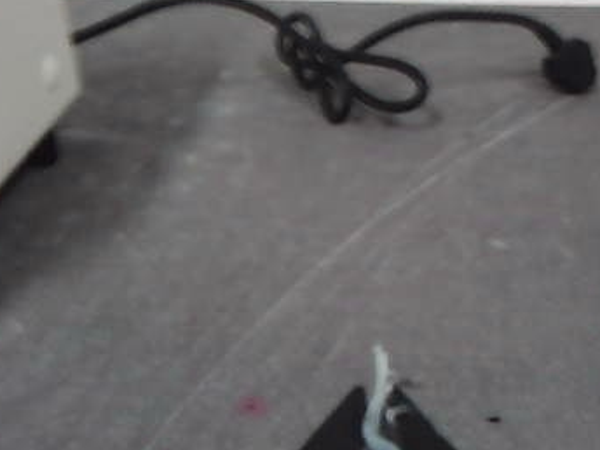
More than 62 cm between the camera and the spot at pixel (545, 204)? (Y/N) N
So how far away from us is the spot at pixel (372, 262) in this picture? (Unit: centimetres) 36.7 cm
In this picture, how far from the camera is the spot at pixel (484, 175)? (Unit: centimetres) 43.5 cm
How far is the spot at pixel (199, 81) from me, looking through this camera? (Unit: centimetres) 56.6 cm
